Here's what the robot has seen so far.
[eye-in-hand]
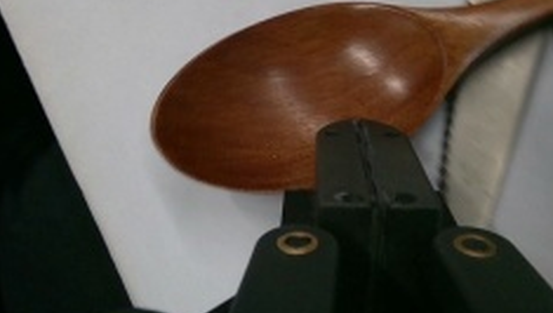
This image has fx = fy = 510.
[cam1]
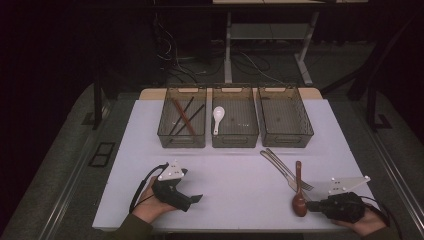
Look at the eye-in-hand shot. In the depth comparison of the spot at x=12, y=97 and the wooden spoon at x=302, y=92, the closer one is the wooden spoon at x=302, y=92.
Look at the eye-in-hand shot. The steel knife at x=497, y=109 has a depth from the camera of 114 mm.
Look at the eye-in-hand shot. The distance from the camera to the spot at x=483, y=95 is 113 mm.
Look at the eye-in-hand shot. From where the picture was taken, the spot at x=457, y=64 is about 96 mm away.
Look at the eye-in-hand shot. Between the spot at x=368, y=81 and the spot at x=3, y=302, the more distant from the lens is the spot at x=3, y=302.
